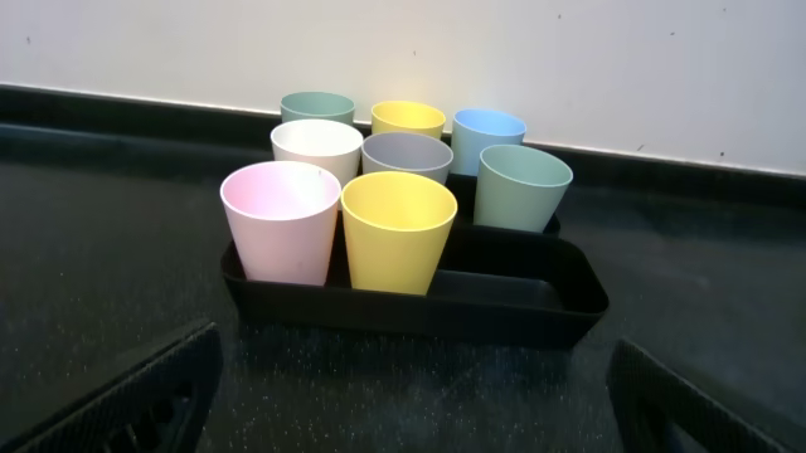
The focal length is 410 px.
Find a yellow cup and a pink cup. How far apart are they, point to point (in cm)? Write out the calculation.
Yellow cup: pixel (397, 232), depth ≈ 23.7 cm
Pink cup: pixel (282, 220), depth ≈ 23.4 cm
Gap in the image plane ≈ 6.6 cm
Depth gap = 23.7 − 23.4 = 0.3 cm
Straight-line distance = √(gap in the image plane² + depth gap²) = √(6.6² + 0.3²) = 6.6 cm
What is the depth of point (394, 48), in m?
0.43
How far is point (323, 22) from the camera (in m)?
0.43
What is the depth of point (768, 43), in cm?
42.1
